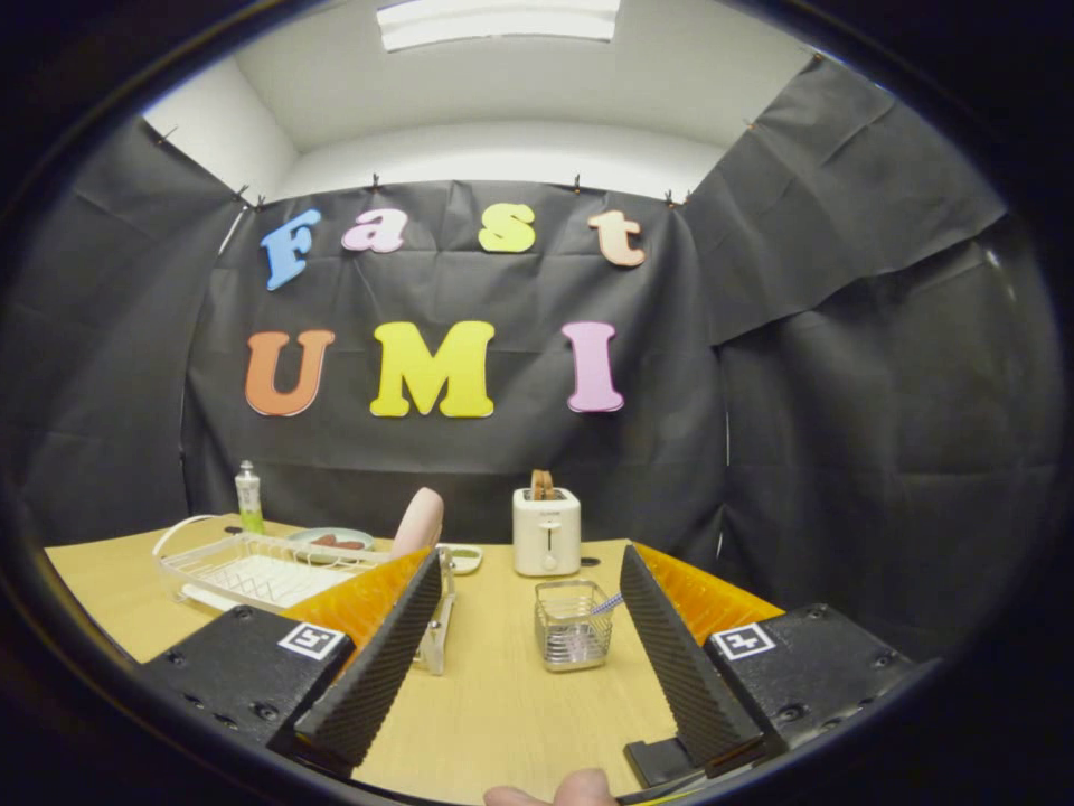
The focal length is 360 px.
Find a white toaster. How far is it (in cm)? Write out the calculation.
Location: (547, 532)
Edge pixels: (512, 531), (580, 531)
Span in the image = 580 - 512 = 68 px
Actual span ~ 11.8 cm
Depth = focal length * actual span / span in the image = 360 * 11.8 / 68 = 62.5 cm
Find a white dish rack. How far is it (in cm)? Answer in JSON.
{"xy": [257, 572], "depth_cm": 40.0}
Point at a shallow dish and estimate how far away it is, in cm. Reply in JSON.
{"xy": [331, 539], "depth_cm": 67.4}
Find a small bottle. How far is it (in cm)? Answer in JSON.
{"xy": [248, 496], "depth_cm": 57.2}
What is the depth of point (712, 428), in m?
0.987
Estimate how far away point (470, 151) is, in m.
1.101
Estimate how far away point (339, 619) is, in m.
0.075
